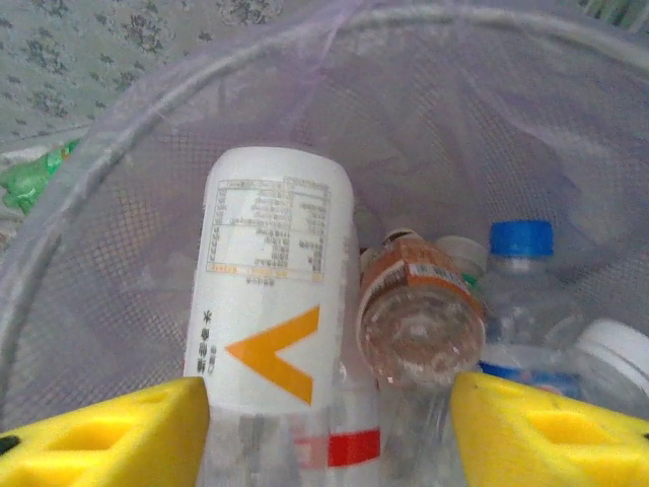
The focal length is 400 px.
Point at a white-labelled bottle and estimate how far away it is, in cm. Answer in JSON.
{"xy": [269, 294], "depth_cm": 14.6}
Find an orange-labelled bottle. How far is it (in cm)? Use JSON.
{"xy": [421, 316], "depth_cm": 17.8}
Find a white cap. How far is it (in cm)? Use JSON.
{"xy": [619, 350], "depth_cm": 16.0}
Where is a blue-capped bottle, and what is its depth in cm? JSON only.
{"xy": [517, 275], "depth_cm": 20.0}
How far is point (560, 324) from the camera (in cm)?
18.6
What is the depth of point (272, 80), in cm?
14.8
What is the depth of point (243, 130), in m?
0.159
